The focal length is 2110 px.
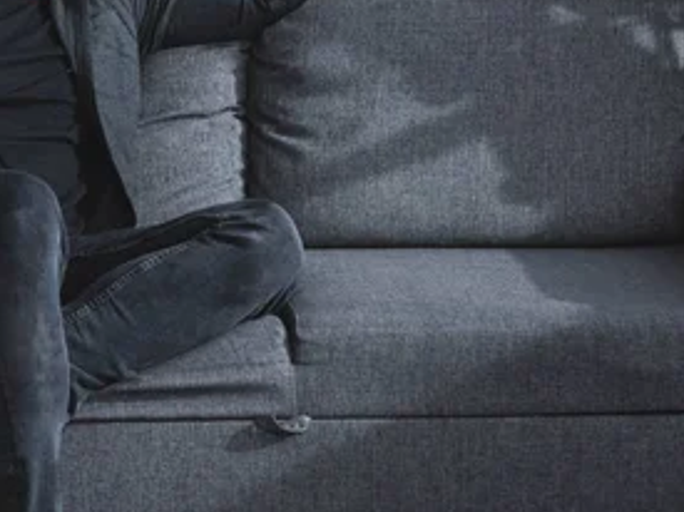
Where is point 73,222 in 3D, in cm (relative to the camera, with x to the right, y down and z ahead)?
(-38, -5, 300)

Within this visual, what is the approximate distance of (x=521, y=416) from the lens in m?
2.75

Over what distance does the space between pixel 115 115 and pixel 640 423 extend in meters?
0.88

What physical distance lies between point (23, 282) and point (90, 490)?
32 cm

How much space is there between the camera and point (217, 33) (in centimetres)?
322

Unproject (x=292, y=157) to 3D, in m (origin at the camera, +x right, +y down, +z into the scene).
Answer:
(-0.08, -0.15, 3.22)

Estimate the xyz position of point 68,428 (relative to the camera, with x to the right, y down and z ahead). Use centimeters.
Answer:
(-35, 22, 267)

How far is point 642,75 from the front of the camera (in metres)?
3.28

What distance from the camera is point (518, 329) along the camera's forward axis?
8.97 ft

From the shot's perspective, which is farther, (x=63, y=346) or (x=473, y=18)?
(x=473, y=18)

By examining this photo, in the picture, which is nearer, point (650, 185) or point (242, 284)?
point (242, 284)

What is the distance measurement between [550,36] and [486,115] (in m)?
0.16

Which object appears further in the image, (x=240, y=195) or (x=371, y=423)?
(x=240, y=195)

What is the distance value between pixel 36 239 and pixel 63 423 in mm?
226

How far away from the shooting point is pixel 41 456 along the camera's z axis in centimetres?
248

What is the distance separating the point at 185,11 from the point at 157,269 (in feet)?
2.12

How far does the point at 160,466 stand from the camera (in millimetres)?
2691

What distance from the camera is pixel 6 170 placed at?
9.25 feet

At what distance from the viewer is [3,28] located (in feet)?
10.00

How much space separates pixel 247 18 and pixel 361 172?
29cm

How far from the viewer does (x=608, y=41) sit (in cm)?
328
